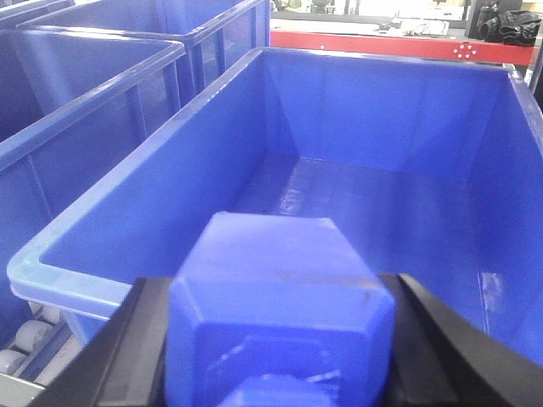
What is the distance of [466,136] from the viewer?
1.846 ft

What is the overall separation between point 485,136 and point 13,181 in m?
0.539

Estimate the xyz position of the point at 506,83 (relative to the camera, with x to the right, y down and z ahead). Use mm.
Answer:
(279, -126, 501)

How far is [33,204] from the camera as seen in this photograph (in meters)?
0.422

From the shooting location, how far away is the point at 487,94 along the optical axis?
0.530m

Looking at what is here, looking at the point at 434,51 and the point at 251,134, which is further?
the point at 434,51

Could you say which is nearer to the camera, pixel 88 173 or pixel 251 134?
pixel 88 173

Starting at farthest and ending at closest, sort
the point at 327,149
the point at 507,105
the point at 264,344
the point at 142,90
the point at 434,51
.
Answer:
1. the point at 434,51
2. the point at 327,149
3. the point at 142,90
4. the point at 507,105
5. the point at 264,344

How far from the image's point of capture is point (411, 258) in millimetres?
482

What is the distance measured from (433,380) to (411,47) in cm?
195.8

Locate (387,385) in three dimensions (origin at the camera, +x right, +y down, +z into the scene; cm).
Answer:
(2.1, 3.5, 7.5)

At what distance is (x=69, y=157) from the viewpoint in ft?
1.487

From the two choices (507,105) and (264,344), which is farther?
(507,105)

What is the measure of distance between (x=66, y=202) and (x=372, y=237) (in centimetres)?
35.3

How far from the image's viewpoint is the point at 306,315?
6.9 cm

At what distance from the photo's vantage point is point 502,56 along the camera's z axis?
169.1 centimetres

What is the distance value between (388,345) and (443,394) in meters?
0.011

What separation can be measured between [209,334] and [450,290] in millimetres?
434

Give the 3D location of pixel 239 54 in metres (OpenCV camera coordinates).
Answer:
(-0.064, -0.276, 0.861)

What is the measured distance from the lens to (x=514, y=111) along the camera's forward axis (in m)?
0.450

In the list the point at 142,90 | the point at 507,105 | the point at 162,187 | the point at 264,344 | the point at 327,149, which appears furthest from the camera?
the point at 327,149

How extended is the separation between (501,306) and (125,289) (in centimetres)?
32.4

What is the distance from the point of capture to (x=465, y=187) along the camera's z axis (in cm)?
58.2
